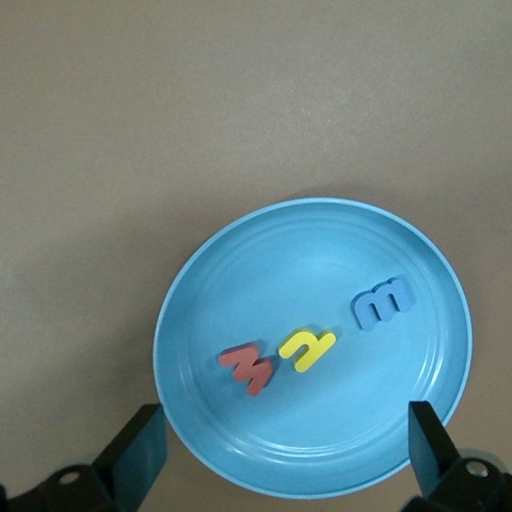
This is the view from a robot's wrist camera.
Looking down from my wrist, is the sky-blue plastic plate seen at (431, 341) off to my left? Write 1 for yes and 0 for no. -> 0
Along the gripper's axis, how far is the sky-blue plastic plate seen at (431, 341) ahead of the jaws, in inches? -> 4
